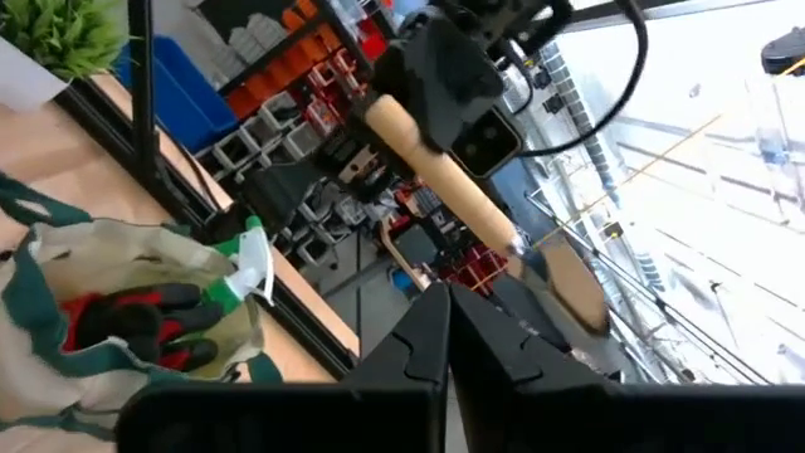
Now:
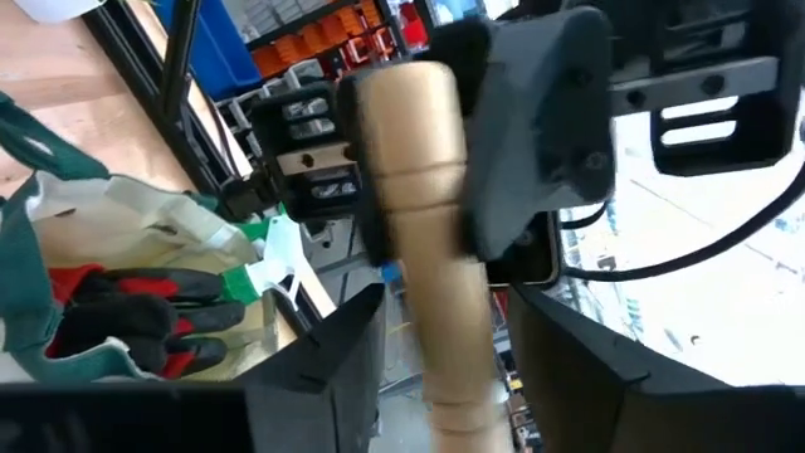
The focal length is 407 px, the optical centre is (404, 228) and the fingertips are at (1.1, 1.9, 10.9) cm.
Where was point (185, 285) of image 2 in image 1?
[169, 293]
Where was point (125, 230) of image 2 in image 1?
[116, 264]
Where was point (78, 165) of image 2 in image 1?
[66, 215]
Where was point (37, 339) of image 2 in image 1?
[54, 340]
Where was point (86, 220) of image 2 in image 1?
[81, 260]
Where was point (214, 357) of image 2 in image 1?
[208, 354]
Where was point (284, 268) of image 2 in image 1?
[259, 274]
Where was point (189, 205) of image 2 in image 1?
[165, 235]
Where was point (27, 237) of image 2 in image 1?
[34, 272]
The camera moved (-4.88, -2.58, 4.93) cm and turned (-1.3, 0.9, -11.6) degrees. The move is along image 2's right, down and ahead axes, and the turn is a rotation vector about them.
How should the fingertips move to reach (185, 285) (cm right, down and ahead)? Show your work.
In image 1: (169, 293)
Lens distortion: small
With the camera's turn undone = (169, 293) rotated by (1.3, -0.9, 11.6) degrees = (153, 235)
Disparity in y = 235 - 285 = -50 px
Pixels from centre = 235 - 228 = 7 px
Depth = (focal length × move down - pixels from centre × move ahead) / disparity = (407 × (-2.58) - 7 × 4.93) / (-50) = (-1050.06 - 34.51) / (-50) = -1084.57 / (-50) = 21.7 cm
Right of the camera = (x - centre x) × depth / focal length = (185 - 404) × 21.7 / 407 = -11.7 cm
Down from the camera = (y - centre y) × depth / focal length = (285 - 228) × 21.7 / 407 = 3.0 cm
From the fingertips = (right, down, depth) - fingertips = (-11.7, 3.0, 21.7) - (1.1, 1.9, 10.9) = (-12.8, 1.1, 10.8) cm
Would closing now pinch that exact spot? no
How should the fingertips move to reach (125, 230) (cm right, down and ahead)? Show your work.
In image 1: (116, 264)
Lens distortion: small
With the camera's turn undone = (116, 264) rotated by (1.3, -0.9, 11.6) degrees = (106, 195)
Disparity in y = 195 - 230 = -35 px
Pixels from centre = 195 - 228 = -33 px
Depth = (focal length × move down - pixels from centre × move ahead) / disparity = (407 × (-2.58) - (-33) × 4.93) / (-35) = (-1050.06 - (-162.69)) / (-35) = -887.37 / (-35) = 25.4 cm
Right of the camera ≈ -17.7 cm
Down from the camera ≈ 0.1 cm
From the fingertips = (right, down, depth) - fingertips = (-17.7, 0.1, 25.4) - (1.1, 1.9, 10.9) = (-18.8, -1.8, 14.5) cm
Would closing now pinch that exact spot? no
